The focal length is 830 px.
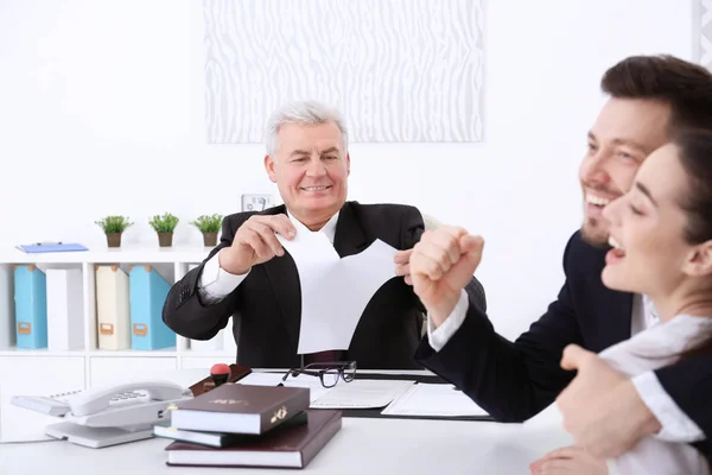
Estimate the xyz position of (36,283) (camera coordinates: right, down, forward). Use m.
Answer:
(-1.38, 0.20, 3.60)

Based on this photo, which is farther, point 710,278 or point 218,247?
point 218,247

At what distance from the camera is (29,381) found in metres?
3.60

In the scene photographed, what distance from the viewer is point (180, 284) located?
7.58 feet

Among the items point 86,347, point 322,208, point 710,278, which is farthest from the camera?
point 86,347

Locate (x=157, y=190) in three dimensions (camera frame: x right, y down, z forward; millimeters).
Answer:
(-922, -217, 3861)

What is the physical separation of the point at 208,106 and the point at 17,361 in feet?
4.60

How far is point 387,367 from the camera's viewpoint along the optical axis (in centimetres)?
229

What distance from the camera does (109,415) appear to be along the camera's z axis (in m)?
1.47

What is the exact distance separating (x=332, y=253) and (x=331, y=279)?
0.07 m

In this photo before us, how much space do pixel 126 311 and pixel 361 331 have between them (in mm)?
1670

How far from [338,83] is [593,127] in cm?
241

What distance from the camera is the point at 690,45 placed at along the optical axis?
3.56 metres

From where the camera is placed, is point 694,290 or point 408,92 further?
point 408,92

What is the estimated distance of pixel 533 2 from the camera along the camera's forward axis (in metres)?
3.63

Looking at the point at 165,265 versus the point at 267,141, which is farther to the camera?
the point at 165,265

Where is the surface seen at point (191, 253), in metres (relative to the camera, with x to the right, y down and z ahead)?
(-0.69, 0.07, 3.49)

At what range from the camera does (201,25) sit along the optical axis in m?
3.81

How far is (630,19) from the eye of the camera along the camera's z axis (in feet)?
11.8

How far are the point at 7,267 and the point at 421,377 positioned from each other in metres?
2.40

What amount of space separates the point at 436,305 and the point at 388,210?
41.2 inches

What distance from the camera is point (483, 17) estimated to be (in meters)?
3.65

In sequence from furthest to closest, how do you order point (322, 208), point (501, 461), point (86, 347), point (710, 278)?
1. point (86, 347)
2. point (322, 208)
3. point (501, 461)
4. point (710, 278)
